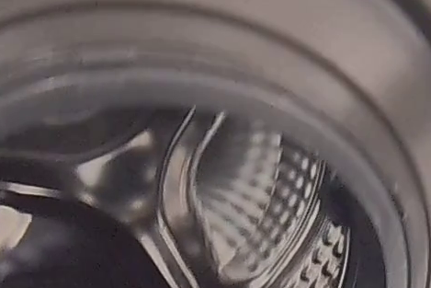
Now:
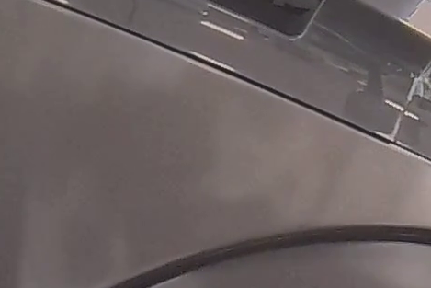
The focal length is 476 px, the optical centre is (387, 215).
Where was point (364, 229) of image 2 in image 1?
out of view
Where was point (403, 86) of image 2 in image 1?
out of view
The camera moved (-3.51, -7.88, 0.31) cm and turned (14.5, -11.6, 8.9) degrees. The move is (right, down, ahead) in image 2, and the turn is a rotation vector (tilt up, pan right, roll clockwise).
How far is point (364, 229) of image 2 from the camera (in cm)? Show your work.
In image 1: out of view, so can't triangulate
Estimated depth ≈ 18.6 cm
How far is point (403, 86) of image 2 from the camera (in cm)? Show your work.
In image 1: out of view, so can't triangulate
Estimated depth ≈ 17.8 cm
